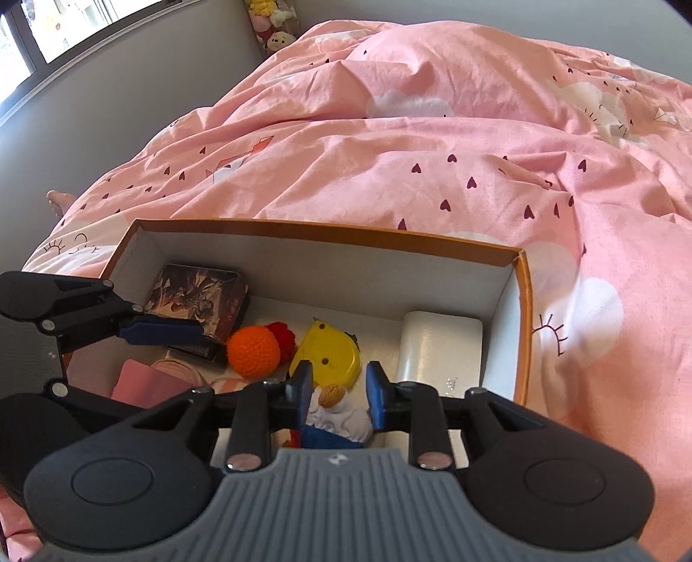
how far apart the spot at column 245, row 179 and the doll seen at column 337, row 416
I need it in m. A rough figure will do.
Answer:
Straight line: 0.25 metres.
Which object, the doll seen at column 337, row 416 or the spot at column 534, row 165, has more distance to the camera?
Answer:
Looks like the spot at column 534, row 165.
Any idea how far the spot at column 532, row 138 is from the spot at column 259, row 227 (m)? A rough figure will do.
Answer:
~0.28 metres
